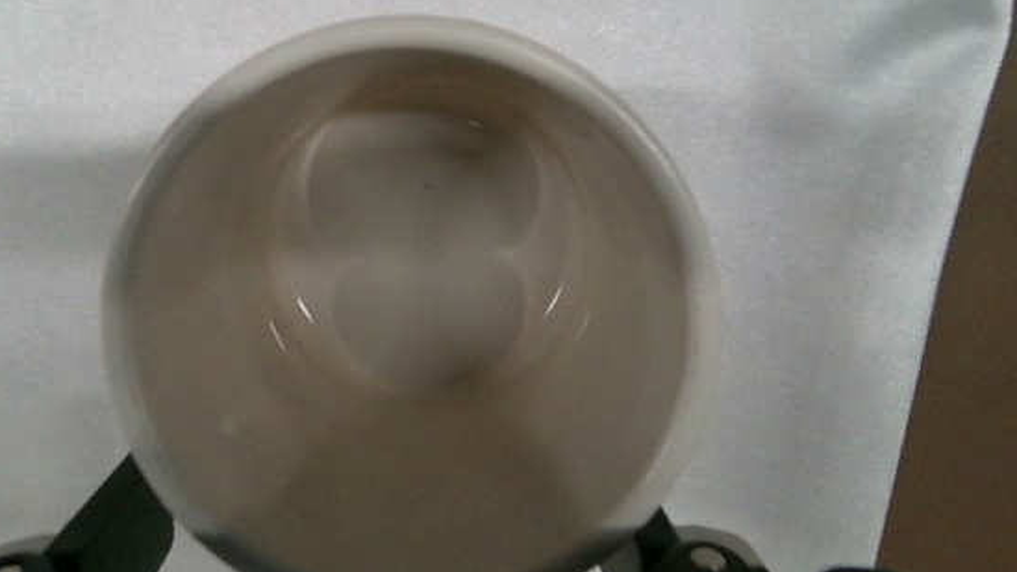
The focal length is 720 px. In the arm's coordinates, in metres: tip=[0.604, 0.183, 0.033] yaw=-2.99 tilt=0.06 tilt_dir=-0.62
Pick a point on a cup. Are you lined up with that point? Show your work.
Cup: pixel (410, 293)
Where the gripper would land: (381, 456)
Offset right in the image ≈ 0.006 m
Offset up in the image ≈ 0.031 m
Image right, in the arm's axes = (cos(yaw), sin(yaw)) = (cos(-2.99), sin(-2.99)) = (-0.989, -0.151)
Image up, in the arm's axes = (-sin(yaw), cos(yaw)) = (0.151, -0.989)
Move = offset right × image right + offset up × image up = 0.006 × (-0.989, -0.151) + 0.031 × (0.151, -0.989) = (-0.001, -0.032) m
Target = tip + move = (0.604, 0.183) + (-0.001, -0.032) = (0.603, 0.151) m
Length of the move = √((-0.001)² + (-0.032)²) = 0.032 m
Lined up (within 0.02 m)? 0.032 ≥ 0.02, so no
